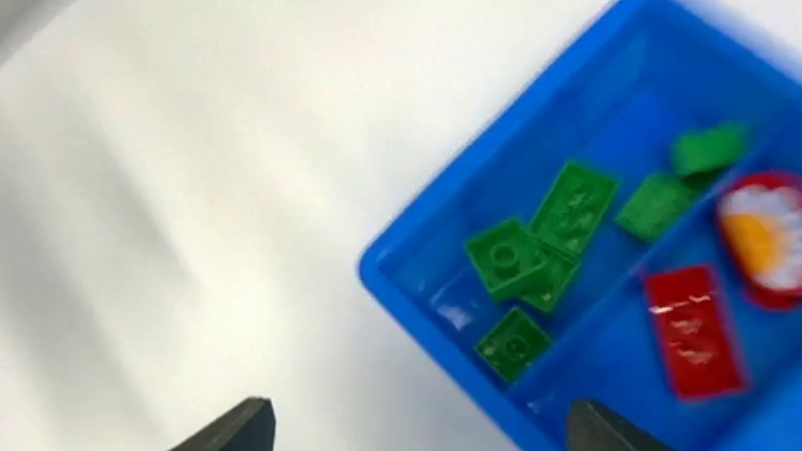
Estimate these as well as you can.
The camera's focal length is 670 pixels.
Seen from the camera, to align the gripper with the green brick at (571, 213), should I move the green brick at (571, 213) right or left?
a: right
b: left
b
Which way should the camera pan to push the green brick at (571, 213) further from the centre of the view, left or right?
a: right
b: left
b
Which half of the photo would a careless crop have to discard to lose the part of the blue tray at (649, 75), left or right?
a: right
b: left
a
